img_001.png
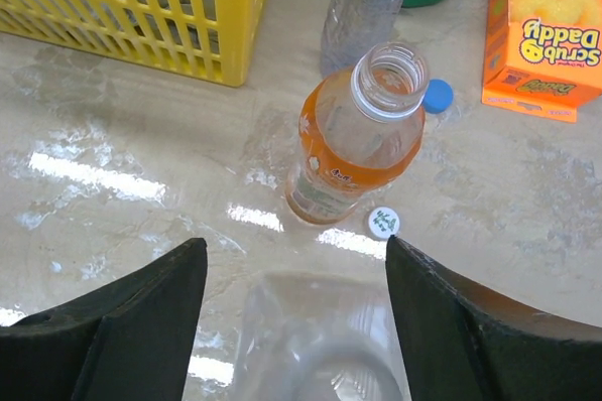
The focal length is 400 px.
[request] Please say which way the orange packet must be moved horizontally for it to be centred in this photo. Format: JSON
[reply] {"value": "left"}
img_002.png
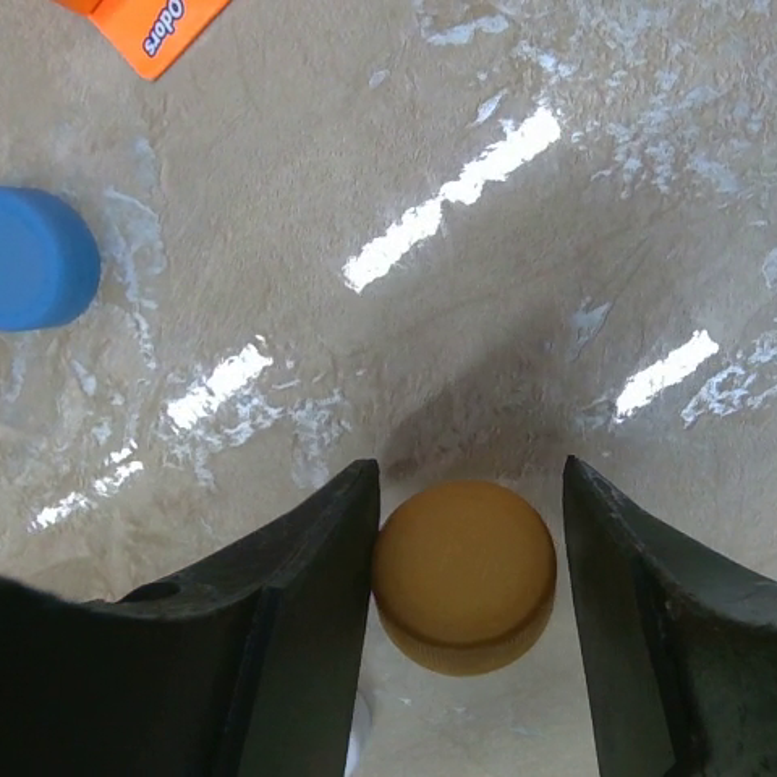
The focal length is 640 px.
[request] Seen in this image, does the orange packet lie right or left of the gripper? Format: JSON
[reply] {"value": "left"}
